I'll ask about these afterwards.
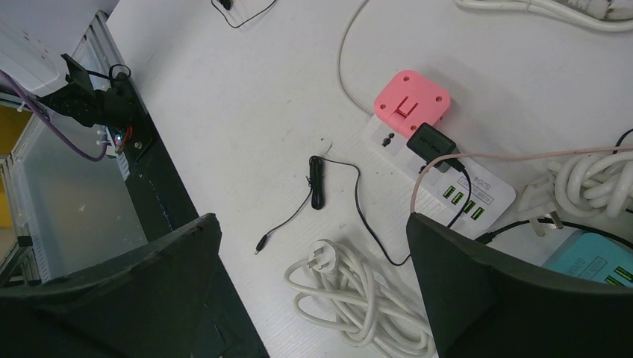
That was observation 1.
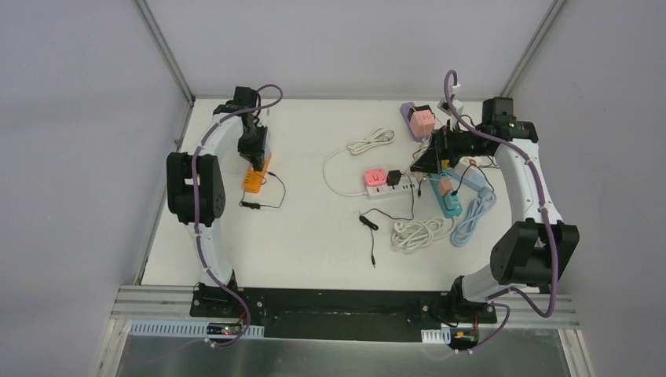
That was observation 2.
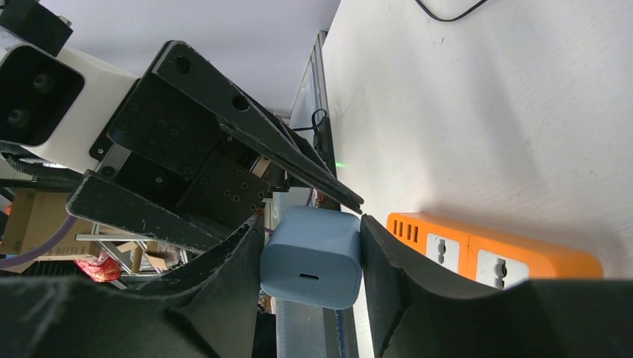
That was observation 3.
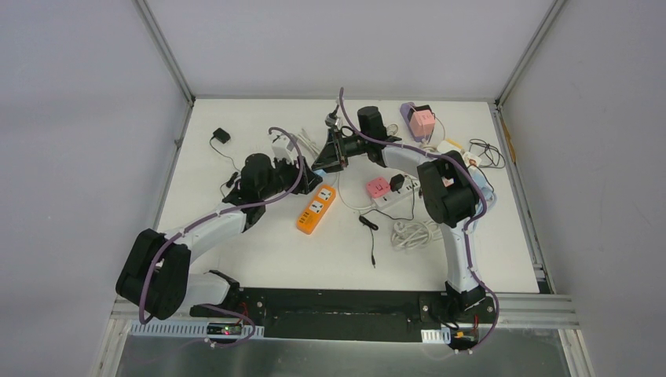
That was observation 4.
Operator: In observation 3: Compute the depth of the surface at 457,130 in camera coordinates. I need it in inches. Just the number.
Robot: 10
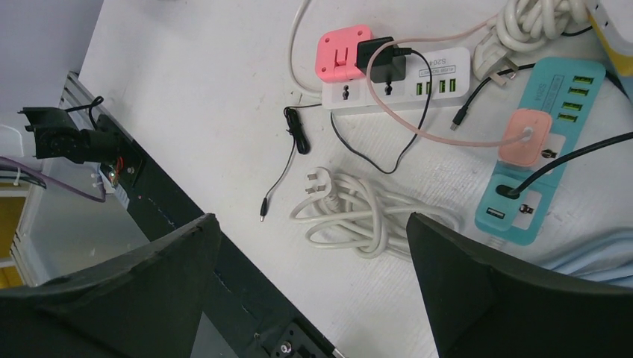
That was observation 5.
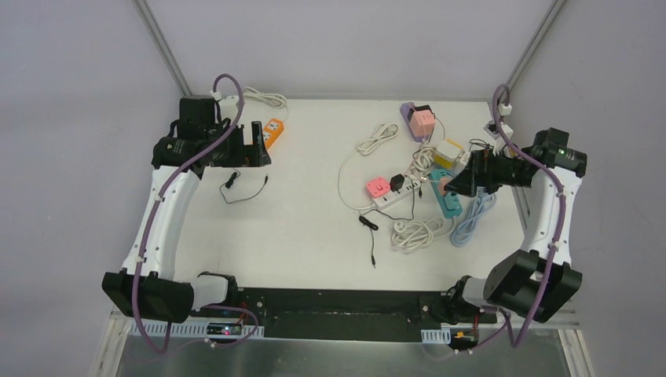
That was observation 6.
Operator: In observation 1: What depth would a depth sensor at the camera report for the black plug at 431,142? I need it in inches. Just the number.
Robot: 11
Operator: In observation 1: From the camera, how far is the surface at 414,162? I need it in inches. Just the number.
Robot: 13
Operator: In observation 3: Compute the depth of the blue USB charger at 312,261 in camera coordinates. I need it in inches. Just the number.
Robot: 5
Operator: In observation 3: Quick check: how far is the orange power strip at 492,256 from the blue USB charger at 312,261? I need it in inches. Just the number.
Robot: 5
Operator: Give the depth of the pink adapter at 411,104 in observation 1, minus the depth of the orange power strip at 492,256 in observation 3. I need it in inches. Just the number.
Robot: 5
